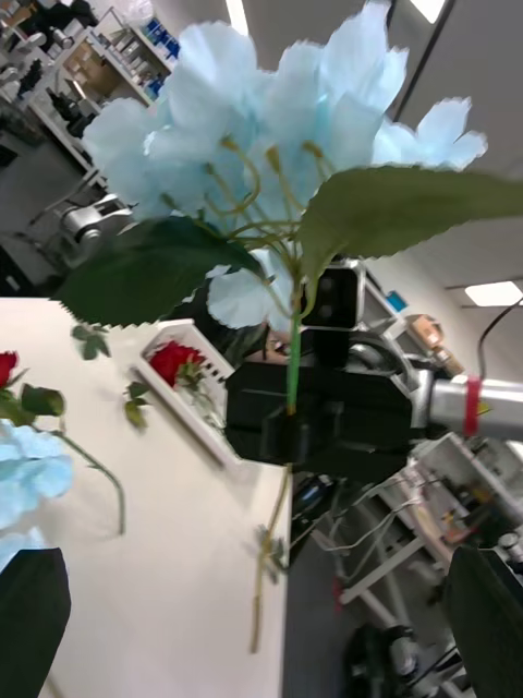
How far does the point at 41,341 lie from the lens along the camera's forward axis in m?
0.72

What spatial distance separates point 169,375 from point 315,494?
75.6 centimetres

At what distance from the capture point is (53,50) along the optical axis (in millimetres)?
3108

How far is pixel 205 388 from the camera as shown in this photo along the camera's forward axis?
3.797 ft

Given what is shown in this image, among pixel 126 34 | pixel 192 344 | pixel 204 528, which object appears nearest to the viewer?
pixel 204 528

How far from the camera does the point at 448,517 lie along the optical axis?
129.91 inches

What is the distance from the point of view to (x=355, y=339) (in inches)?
11.78

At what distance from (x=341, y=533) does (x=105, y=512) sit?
3.43 meters

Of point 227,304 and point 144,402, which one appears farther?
point 144,402

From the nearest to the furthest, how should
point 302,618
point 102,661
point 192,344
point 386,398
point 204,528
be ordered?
point 386,398
point 102,661
point 204,528
point 192,344
point 302,618

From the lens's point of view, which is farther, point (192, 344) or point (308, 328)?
point (192, 344)

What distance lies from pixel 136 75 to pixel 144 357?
5996 millimetres

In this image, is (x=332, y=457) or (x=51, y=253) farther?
(x=51, y=253)

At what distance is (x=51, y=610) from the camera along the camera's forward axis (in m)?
0.10

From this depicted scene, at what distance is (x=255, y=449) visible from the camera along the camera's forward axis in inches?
11.00

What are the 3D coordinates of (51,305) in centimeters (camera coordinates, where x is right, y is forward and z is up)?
(-41.3, 84.8, 8.6)

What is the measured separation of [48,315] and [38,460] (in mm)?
510

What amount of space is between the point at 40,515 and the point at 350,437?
15.31 inches

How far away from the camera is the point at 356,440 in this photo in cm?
25.9

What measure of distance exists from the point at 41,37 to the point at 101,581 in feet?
12.71

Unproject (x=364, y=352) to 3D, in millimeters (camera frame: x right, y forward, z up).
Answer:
(73, 295, -2)

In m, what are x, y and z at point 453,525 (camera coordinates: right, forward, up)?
(1.439, 3.136, -1.303)

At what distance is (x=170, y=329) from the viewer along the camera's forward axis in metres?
1.02
